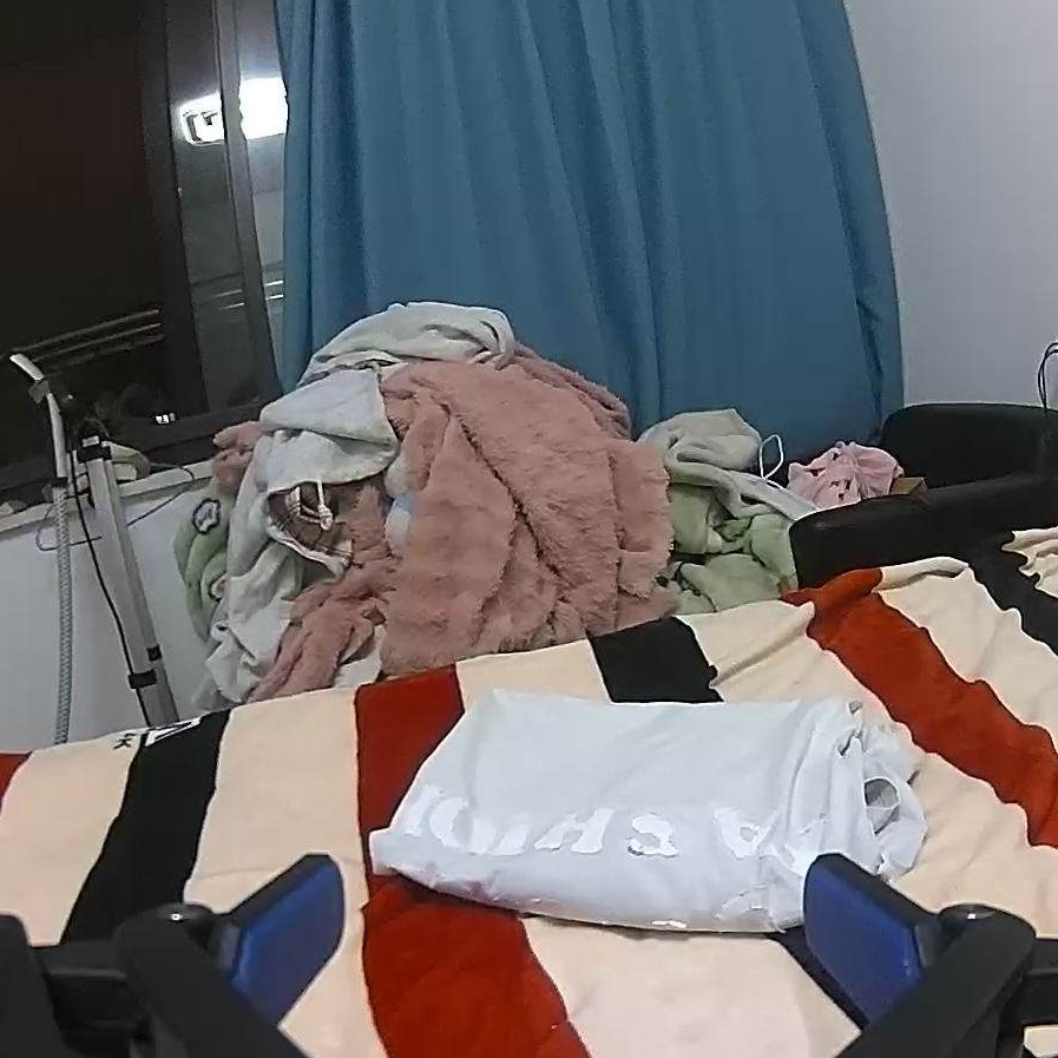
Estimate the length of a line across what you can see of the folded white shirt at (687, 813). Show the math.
Actual size ≈ 29.8 cm
Edge pixels: (397, 805), (926, 820)
Size in pixels = √((926 − 397)² + (820 − 805)²) = 529 px
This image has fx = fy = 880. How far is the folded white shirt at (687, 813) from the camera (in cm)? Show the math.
Depth = focal length × actual size / size in pixels = 880 × 29.8 / 529 = 49.6 cm
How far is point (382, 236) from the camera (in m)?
1.58
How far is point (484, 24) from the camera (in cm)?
151.3
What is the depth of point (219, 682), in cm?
132.2
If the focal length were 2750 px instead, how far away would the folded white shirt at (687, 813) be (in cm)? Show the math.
Depth = focal length × actual size / size in pixels = 2750 × 29.8 / 529 = 154.9 cm
